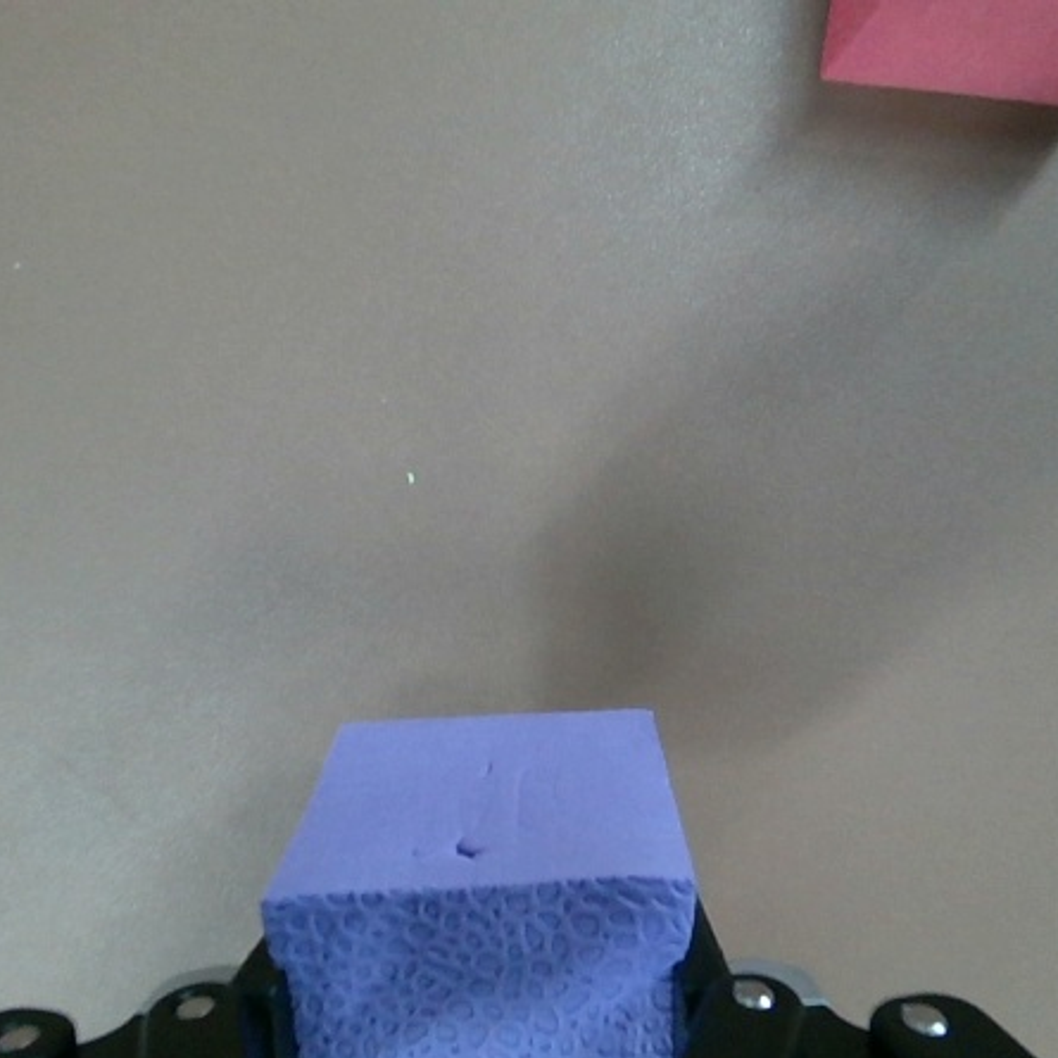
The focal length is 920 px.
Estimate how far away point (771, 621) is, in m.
0.240
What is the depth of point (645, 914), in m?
0.118
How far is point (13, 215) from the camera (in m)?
0.225
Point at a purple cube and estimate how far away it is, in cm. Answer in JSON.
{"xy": [481, 902], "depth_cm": 11.7}
